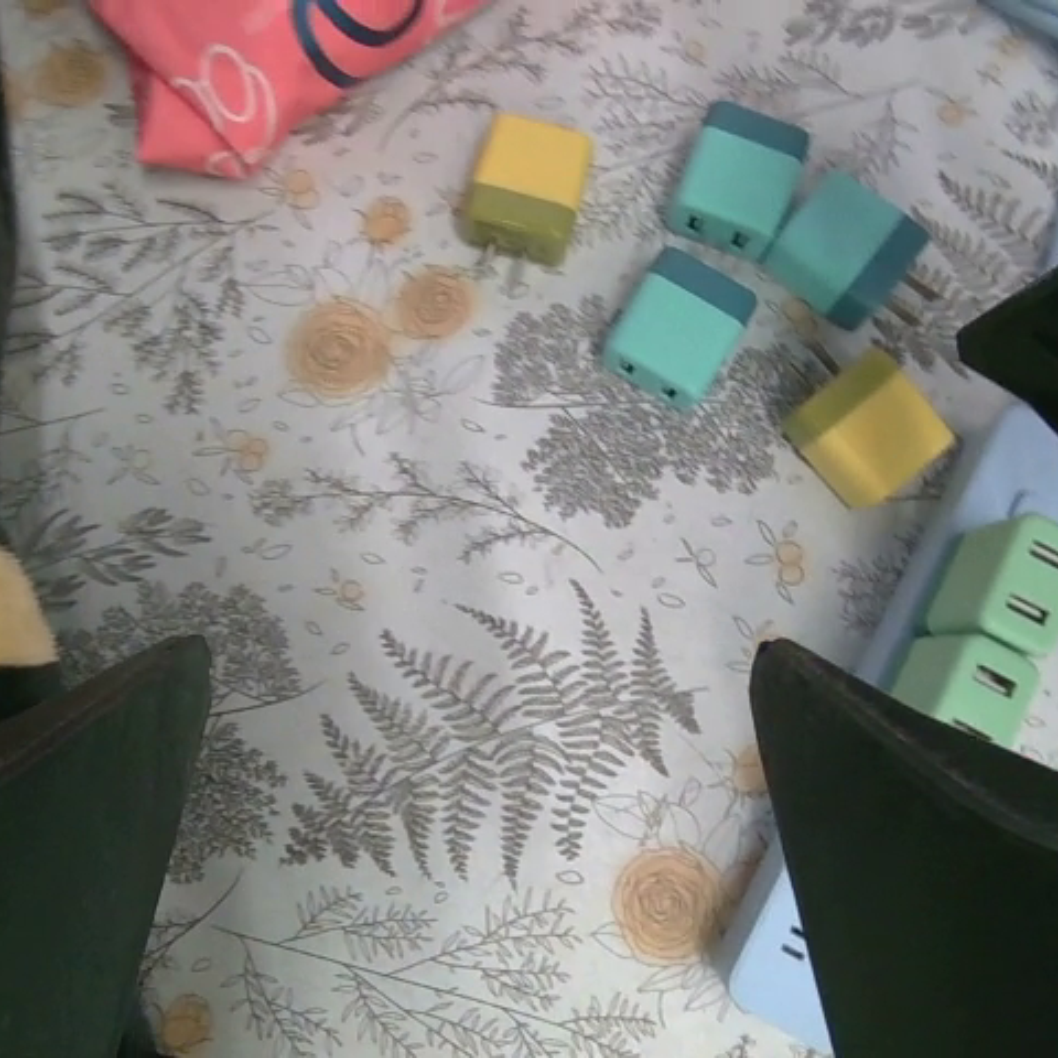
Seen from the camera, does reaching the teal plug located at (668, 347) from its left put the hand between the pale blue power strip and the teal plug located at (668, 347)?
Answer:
no
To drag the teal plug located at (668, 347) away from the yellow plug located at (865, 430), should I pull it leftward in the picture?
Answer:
yes
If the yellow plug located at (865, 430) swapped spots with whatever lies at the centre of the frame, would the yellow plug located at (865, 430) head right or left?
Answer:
left
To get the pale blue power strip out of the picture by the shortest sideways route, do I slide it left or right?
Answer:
right
